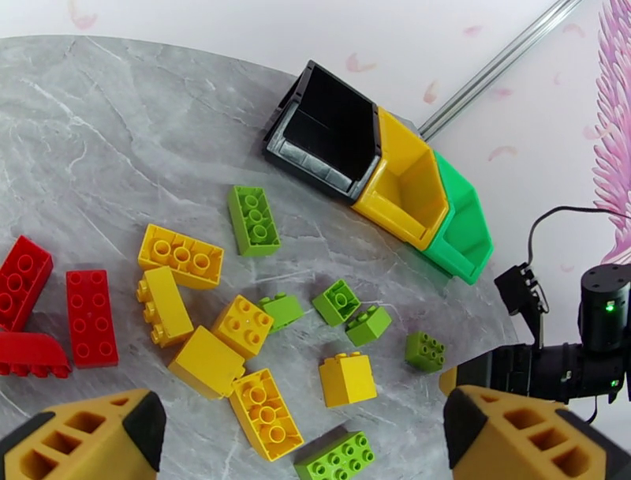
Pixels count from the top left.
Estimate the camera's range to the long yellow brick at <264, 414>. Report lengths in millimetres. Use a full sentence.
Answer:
From where the picture was taken, the long yellow brick at <264, 414> is about 215 mm away.
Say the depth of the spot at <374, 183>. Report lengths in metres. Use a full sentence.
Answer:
Relative to the camera, the spot at <374, 183> sits at a depth of 0.369 m.
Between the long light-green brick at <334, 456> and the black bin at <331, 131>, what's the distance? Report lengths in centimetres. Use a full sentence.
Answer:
Between the long light-green brick at <334, 456> and the black bin at <331, 131>, the distance is 43.0 cm.
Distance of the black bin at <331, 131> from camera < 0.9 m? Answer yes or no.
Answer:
Yes.
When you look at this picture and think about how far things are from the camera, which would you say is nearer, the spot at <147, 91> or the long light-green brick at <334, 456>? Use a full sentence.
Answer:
Looking at the spot at <147, 91> and the long light-green brick at <334, 456>, the camera sits closer to the long light-green brick at <334, 456>.
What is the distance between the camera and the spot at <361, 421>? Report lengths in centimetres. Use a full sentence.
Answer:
Relative to the camera, the spot at <361, 421> sits at a depth of 27.1 cm.
